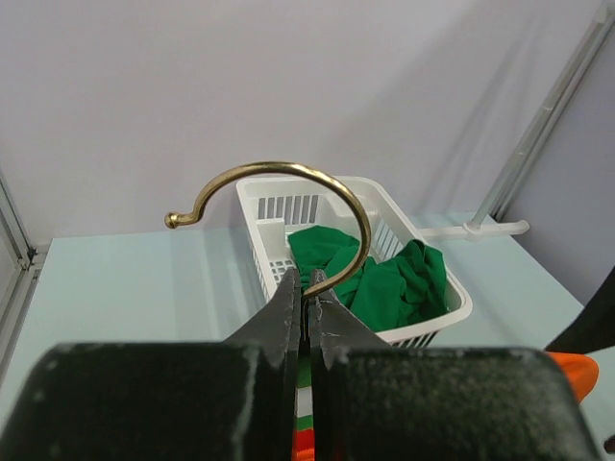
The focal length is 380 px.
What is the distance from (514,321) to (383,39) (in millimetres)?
616

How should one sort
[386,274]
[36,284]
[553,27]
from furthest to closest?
[553,27]
[36,284]
[386,274]

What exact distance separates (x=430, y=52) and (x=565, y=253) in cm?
60.5

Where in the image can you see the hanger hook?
(290, 169)

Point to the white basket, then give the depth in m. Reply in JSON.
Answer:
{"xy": [452, 307], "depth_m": 0.605}

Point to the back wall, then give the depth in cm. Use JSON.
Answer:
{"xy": [288, 77], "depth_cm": 68.6}

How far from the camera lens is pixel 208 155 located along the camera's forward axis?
73.7 centimetres

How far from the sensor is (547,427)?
0.099ft

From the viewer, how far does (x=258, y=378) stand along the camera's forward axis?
0.133 ft

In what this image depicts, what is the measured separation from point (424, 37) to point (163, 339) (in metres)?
0.723

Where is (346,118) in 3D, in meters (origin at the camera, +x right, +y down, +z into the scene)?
(0.074, -0.237, 0.774)

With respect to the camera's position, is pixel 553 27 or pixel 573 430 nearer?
pixel 573 430

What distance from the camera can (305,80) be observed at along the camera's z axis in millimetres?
697

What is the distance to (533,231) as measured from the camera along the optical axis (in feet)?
3.331

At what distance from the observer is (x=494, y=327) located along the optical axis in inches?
29.47

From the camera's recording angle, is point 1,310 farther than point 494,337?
No

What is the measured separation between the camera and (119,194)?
735 millimetres

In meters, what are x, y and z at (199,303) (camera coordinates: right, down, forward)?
(-0.204, 0.129, 0.686)

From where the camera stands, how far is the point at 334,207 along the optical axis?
809mm

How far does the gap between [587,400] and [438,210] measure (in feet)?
1.781
